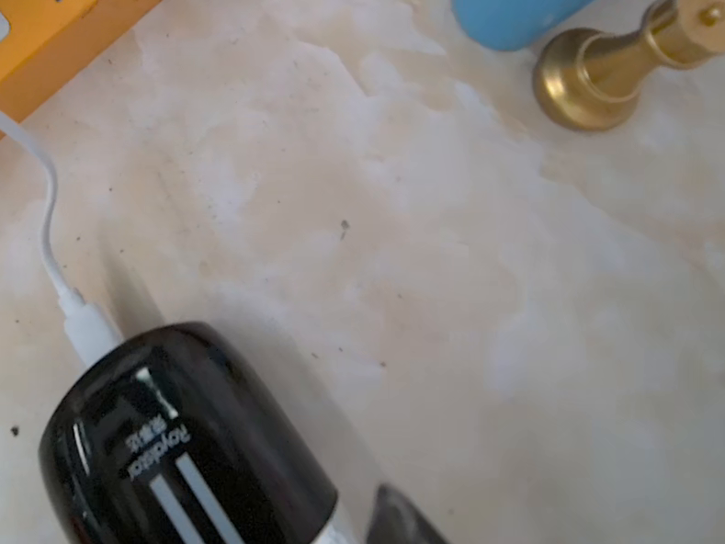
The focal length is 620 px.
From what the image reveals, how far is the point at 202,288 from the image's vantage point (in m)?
0.17

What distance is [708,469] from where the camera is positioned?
0.22 metres

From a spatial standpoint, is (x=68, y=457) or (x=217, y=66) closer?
(x=68, y=457)

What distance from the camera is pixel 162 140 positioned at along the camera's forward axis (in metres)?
0.17

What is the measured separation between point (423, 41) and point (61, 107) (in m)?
0.11

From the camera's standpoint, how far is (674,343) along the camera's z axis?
219mm

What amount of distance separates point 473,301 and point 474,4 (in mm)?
82

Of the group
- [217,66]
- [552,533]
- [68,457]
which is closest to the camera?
[68,457]

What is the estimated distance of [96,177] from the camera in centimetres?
16.2

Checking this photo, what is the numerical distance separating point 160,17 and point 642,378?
0.554ft

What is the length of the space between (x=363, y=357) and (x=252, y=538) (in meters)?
0.06

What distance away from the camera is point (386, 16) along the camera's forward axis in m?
0.20

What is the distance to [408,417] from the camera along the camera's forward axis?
18.9 cm

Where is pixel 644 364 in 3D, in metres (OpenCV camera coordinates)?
(0.074, 0.022, 0.215)

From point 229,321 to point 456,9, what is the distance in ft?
0.38

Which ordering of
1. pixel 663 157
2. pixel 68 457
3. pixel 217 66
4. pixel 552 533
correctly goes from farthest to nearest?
pixel 663 157, pixel 552 533, pixel 217 66, pixel 68 457

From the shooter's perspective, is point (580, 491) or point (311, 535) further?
point (580, 491)

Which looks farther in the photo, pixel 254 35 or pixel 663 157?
pixel 663 157

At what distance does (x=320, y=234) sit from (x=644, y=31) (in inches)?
3.65

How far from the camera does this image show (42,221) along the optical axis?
15.5 centimetres

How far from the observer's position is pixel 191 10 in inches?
6.90

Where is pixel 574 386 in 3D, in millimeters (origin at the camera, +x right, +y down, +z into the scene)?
(54, 28, 207)

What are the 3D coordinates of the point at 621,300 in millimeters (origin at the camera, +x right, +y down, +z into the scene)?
(69, 6, 215)
